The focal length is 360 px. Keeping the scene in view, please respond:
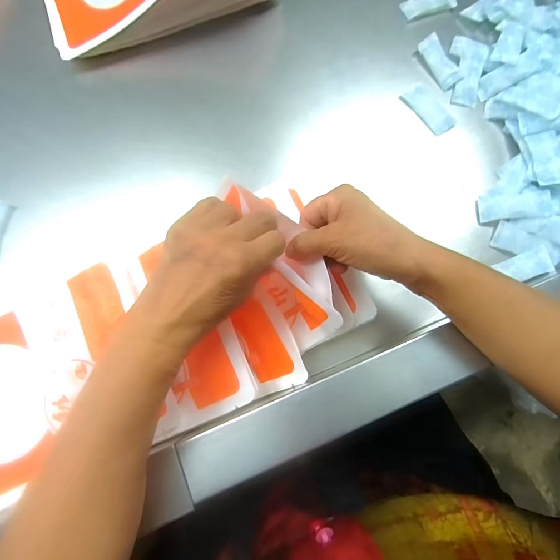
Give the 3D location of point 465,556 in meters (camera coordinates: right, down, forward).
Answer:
(0.109, 0.163, 0.210)

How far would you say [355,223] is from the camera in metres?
0.270

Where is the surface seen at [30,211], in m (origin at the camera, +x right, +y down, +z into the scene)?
(-0.276, -0.076, 0.413)

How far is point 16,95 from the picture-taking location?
0.443 m

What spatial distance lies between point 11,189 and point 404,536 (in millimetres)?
497

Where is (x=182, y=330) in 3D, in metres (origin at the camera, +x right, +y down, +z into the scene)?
(-0.065, 0.034, 0.246)

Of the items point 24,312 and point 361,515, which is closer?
point 361,515

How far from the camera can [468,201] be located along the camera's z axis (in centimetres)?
39.1

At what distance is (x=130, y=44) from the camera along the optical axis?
1.418 feet

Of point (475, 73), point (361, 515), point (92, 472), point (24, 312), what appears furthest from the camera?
point (475, 73)

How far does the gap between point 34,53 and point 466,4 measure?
53.9cm

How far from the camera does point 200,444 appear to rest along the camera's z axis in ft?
0.927

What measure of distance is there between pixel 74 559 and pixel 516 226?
1.500 feet

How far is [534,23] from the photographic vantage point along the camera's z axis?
417 millimetres

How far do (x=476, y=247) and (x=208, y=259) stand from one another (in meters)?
0.296

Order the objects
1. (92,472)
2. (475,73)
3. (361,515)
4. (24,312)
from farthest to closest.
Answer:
(475,73) > (24,312) > (361,515) > (92,472)

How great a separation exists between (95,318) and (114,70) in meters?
0.319

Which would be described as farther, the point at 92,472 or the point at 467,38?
the point at 467,38

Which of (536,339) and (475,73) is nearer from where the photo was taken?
(536,339)

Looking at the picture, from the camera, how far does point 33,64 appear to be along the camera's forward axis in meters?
0.452

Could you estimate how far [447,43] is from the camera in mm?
430

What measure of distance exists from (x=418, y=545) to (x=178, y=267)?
0.231 metres

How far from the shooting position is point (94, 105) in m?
0.447
